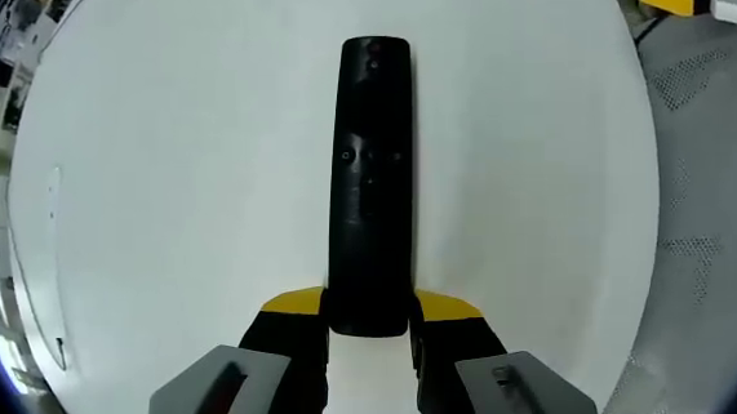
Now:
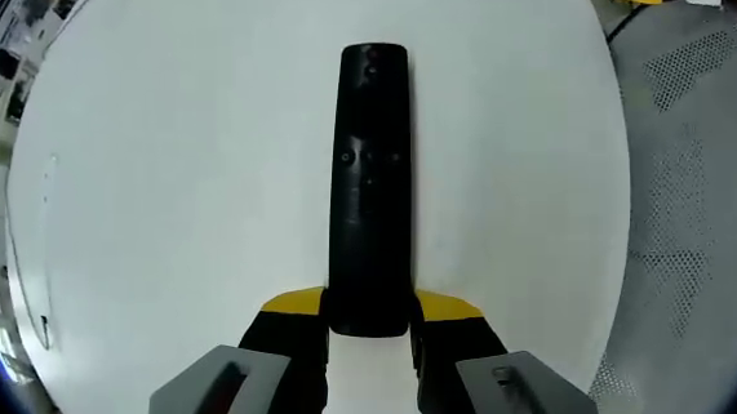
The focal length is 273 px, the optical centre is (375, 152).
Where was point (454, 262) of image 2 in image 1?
[528, 259]
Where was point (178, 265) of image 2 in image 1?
[232, 289]
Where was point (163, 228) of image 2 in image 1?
[208, 250]
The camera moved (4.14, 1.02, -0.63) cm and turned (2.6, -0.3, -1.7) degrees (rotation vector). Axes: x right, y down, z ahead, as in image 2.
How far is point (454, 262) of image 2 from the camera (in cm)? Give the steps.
Match in image 1: (528, 259)
Lens distortion: too large to triangulate
Estimated depth: about 12.5 cm
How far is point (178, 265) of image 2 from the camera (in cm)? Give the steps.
Match in image 1: (232, 289)
Lens distortion: too large to triangulate
Estimated depth: about 12.8 cm
